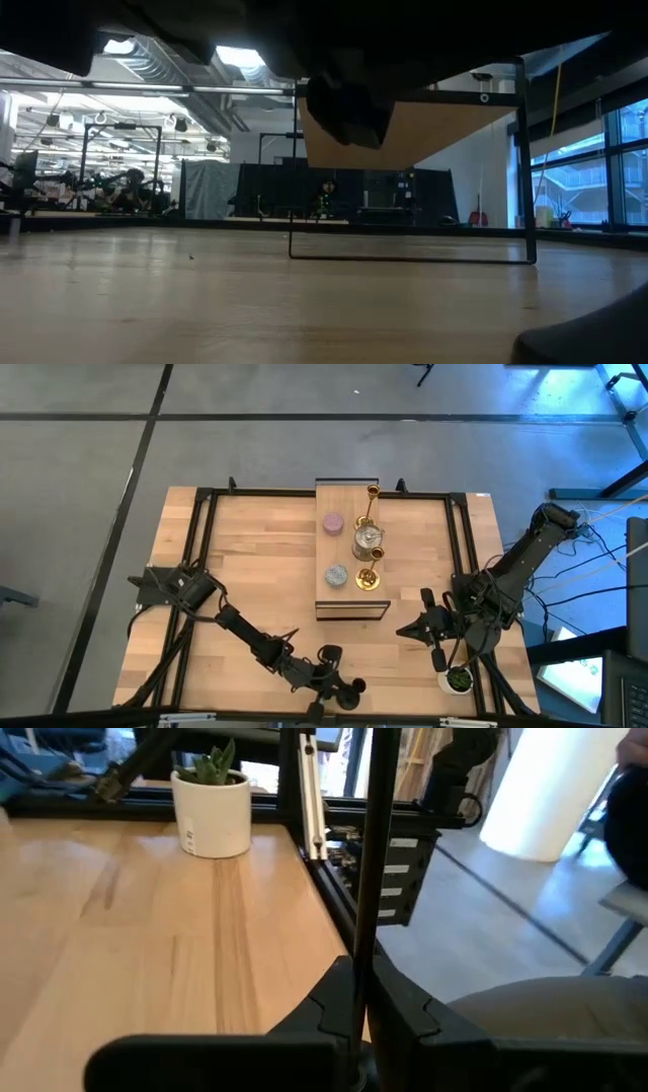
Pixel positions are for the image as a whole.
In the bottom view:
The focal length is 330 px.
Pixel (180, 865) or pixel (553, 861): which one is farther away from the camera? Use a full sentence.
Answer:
Of the two, pixel (180, 865) and pixel (553, 861), the farther is pixel (553, 861).
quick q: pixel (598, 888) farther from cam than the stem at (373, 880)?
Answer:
Yes.
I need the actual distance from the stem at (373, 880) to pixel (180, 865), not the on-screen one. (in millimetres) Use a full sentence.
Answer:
Measured in 3D, the distance from the stem at (373, 880) to pixel (180, 865) is 288 millimetres.
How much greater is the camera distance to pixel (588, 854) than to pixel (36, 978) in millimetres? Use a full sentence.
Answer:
Compared with pixel (36, 978), pixel (588, 854) is farther from the lens by 3050 millimetres.
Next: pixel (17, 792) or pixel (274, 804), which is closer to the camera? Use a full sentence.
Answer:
Between pixel (17, 792) and pixel (274, 804), the one that comes first in depth is pixel (17, 792).
